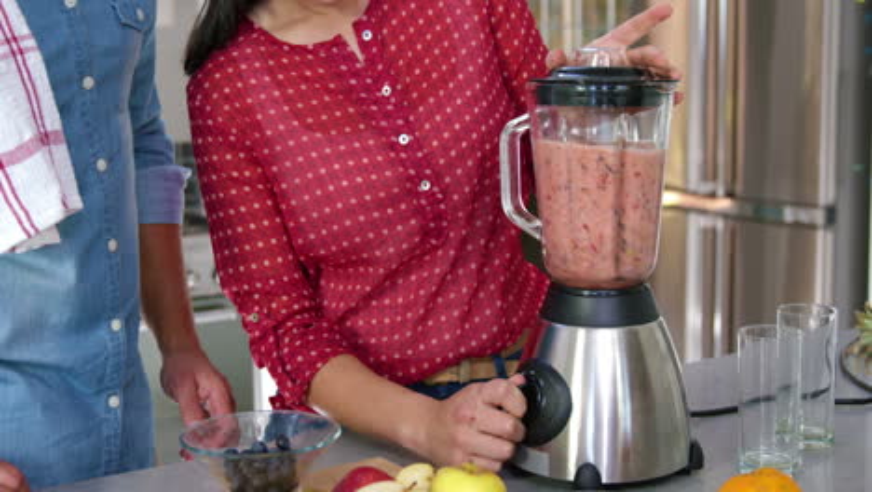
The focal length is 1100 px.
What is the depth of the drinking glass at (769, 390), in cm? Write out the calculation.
Edges: (769, 324), (769, 467)
Physical size ≈ 14.4 cm
Size in pixels = 467 - 324 = 143 px
Depth = focal length · physical size / size in pixels = 1100 · 14.4 / 143 = 110.8 cm
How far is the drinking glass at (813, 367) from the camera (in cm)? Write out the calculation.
Edges: (807, 303), (807, 448)
Physical size ≈ 15.4 cm
Size in pixels = 448 - 303 = 145 px
Depth = focal length · physical size / size in pixels = 1100 · 15.4 / 145 = 116.8 cm
